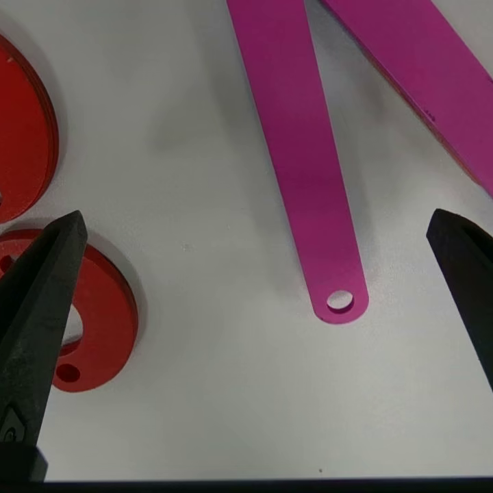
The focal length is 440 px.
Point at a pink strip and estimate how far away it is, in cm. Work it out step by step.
Location: (271, 24)
Edges: (273, 165), (335, 147)
Size in the image = √((335 − 273)² + (165 − 147)²) = 65 px
Real size ≈ 1.9 cm
Depth = focal length × real size / size in the image = 440 × 1.9 / 65 = 12.9 cm
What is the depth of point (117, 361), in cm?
17.5
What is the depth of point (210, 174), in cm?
15.1
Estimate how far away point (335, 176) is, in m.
0.138
